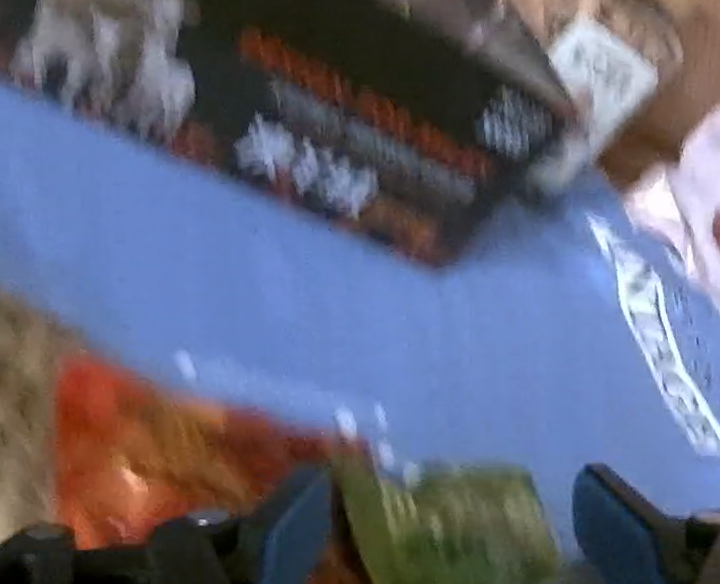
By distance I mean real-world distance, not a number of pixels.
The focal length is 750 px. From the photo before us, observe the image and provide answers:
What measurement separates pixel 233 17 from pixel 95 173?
0.063 meters

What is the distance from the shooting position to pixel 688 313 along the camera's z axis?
0.408 meters

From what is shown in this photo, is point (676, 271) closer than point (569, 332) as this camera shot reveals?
No

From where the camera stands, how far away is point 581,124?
0.368m

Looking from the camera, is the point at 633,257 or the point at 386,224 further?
the point at 633,257

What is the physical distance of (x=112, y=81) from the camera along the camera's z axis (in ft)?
0.743

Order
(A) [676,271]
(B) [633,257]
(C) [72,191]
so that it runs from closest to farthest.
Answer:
(C) [72,191] → (B) [633,257] → (A) [676,271]

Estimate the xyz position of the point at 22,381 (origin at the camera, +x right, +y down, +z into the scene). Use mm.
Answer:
(-73, 19, 149)

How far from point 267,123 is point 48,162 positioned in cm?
7.4

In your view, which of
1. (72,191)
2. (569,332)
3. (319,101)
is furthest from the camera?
(569,332)

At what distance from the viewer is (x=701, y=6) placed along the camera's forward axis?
1.371 feet

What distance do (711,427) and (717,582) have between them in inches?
11.64

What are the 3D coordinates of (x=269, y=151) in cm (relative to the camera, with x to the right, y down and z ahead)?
(-3.1, -4.8, 25.1)

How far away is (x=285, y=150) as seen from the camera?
25.1cm

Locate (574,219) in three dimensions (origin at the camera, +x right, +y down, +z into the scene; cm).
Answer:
(12.2, -4.2, 41.6)

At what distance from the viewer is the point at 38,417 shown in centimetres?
14.6

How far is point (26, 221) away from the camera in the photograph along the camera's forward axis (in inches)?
7.49

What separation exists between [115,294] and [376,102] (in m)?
0.106

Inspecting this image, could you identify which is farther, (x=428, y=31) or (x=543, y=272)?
(x=543, y=272)

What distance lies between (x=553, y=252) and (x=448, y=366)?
0.463 feet

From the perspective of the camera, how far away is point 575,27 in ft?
1.081

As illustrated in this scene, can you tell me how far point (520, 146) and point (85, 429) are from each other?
0.178 metres

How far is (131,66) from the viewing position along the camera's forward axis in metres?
0.224
